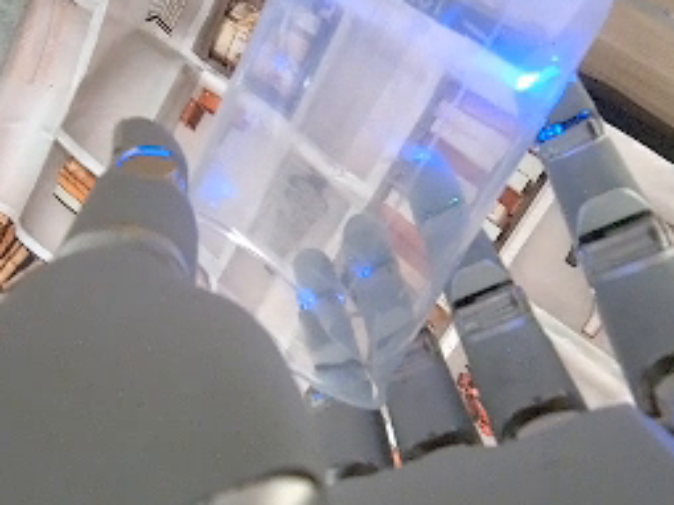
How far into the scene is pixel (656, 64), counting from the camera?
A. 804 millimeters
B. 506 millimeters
B

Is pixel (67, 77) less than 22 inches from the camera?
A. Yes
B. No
B

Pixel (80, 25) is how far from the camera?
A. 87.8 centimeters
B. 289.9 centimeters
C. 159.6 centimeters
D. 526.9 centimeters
A

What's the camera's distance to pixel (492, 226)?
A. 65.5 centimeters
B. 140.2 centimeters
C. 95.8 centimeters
A

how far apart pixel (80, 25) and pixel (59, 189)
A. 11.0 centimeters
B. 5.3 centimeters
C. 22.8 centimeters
C

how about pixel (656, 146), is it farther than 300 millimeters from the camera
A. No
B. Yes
B

